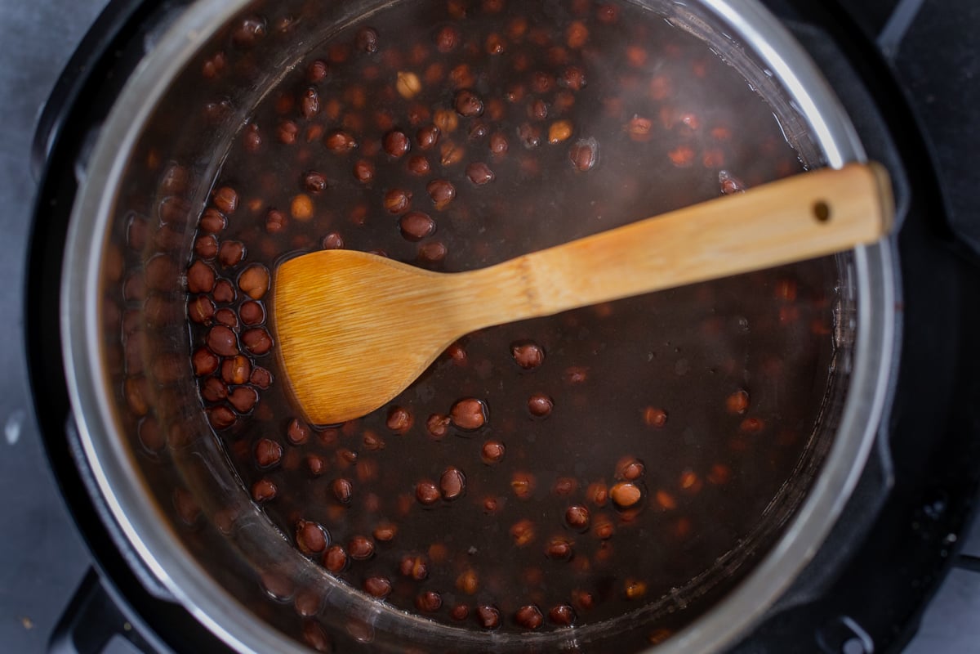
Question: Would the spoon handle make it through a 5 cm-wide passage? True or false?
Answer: True.

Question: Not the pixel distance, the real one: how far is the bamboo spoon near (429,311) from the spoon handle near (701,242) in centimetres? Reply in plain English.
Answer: They're about 10.4 cm apart.

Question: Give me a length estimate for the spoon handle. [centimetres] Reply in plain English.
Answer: around 12.1 cm

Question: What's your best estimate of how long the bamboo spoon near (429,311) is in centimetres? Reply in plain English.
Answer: Around 20.3 cm, longest side.

